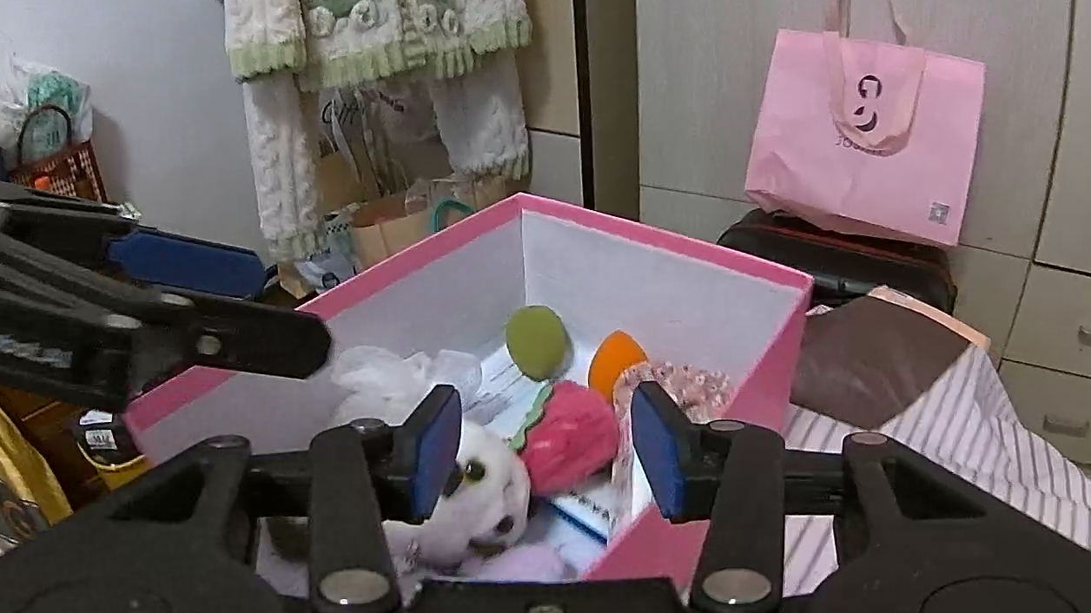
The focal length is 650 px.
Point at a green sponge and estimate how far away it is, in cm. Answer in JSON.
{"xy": [536, 332], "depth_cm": 42.6}
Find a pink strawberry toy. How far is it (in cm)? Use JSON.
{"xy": [575, 436], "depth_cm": 30.9}
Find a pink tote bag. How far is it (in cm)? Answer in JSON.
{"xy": [866, 154], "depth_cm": 79.7}
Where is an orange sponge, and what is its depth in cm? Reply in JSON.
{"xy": [616, 358], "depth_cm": 37.6}
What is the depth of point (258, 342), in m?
0.15
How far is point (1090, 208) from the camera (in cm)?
73.3
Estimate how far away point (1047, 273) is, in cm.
81.3
